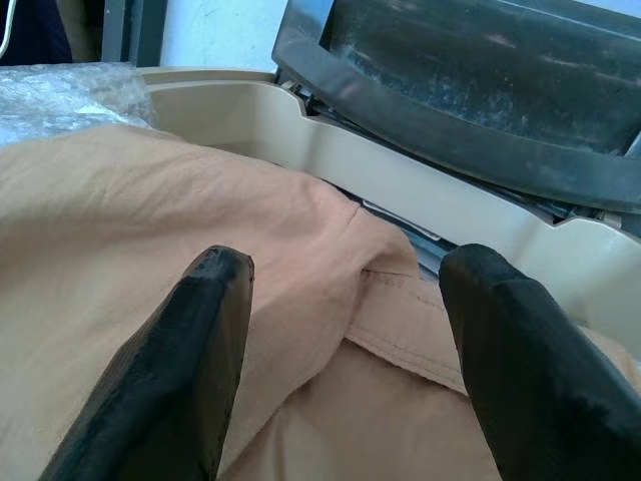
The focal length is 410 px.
Query: Which is nearer in depth, pixel (388, 171) or pixel (357, 368)?
Result: Pixel (357, 368)
Query: depth of pixel (607, 224)
Result: About 36.2 centimeters
Query: Guess how far pixel (333, 17) is from the lens.
Result: About 45.2 centimeters
Query: distance from camera to pixel (385, 156)?
Result: About 46.0 centimeters
